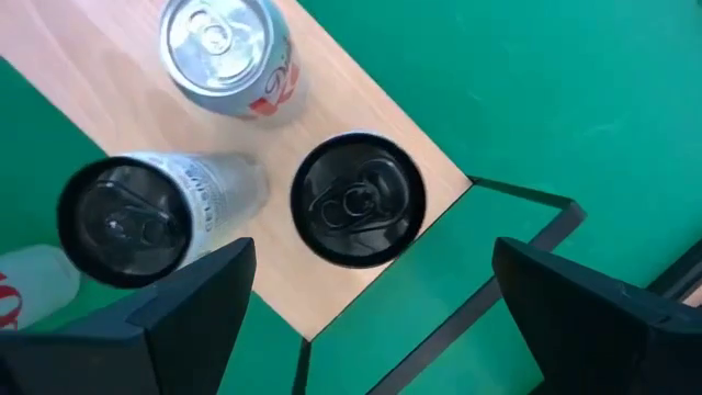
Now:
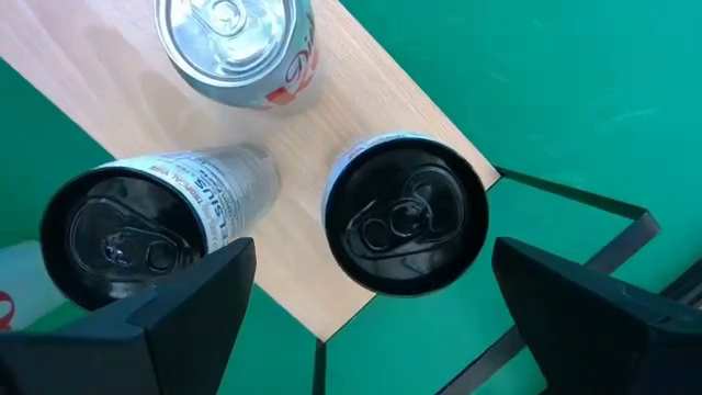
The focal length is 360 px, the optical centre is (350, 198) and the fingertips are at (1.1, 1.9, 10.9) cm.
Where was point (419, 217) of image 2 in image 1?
[368, 199]
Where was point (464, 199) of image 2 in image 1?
[407, 185]
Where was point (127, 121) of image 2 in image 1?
[132, 132]
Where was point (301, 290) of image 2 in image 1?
[287, 289]
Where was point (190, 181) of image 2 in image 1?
[181, 171]
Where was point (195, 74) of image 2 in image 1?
[189, 85]
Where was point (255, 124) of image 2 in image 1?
[246, 135]
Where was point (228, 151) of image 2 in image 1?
[220, 156]
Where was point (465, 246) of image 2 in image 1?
[409, 225]
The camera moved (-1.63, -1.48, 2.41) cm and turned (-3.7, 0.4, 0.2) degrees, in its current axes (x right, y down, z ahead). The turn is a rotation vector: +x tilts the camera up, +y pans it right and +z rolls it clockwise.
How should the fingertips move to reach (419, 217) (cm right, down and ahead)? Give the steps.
Match in image 1: (368, 199)
Lens distortion: small
Without the rotation = (368, 199) rotated by (3.7, -0.4, -0.2) degrees = (365, 176)
Disparity in x = 365 − 419 = -54 px
Pixels from centre = 365 − 350 = 15 px
Depth = (focal length × move right − pixels from centre × move ahead) ÷ disparity = (360 × (-1.63) − 15 × 2.41) ÷ (-54) = (-586.8 − 36.15) ÷ (-54) = -622.95 ÷ (-54) = 11.5 cm
Right of the camera = (x − centre x) × depth ÷ focal length = (419 − 350) × 11.5 ÷ 360 = 2.2 cm
Down from the camera = (y − centre y) × depth ÷ focal length = (217 − 198) × 11.5 ÷ 360 = 0.6 cm
From the fingertips = (right, down, depth) − fingertips = (2.2, 0.6, 11.5) − (1.1, 1.9, 10.9) = (1.1, -1.3, 0.6) cm
Between the fingers? maybe
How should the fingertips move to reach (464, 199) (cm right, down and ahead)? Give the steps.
Match in image 1: (407, 185)
Lens distortion: small
Without the rotation = (407, 185) rotated by (3.7, -0.4, -0.2) degrees = (405, 161)
Disparity in x = 405 − 464 = -59 px
Pixels from centre = 405 − 350 = 55 px
Depth = (focal length × move right − pixels from centre × move ahead) ÷ disparity = (360 × (-1.63) − 55 × 2.41) ÷ (-59) = (-586.8 − 132.55) ÷ (-59) = -719.35 ÷ (-59) = 12.2 cm
Right of the camera = (x − centre x) × depth ÷ focal length = (464 − 350) × 12.2 ÷ 360 = 3.9 cm
Down from the camera = (y − centre y) × depth ÷ focal length = (199 − 198) × 12.2 ÷ 360 = 0.0 cm
From the fingertips = (right, down, depth) − fingertips = (3.9, 0.0, 12.2) − (1.1, 1.9, 10.9) = (2.8, -1.9, 1.3) cm
Between the fingers? no
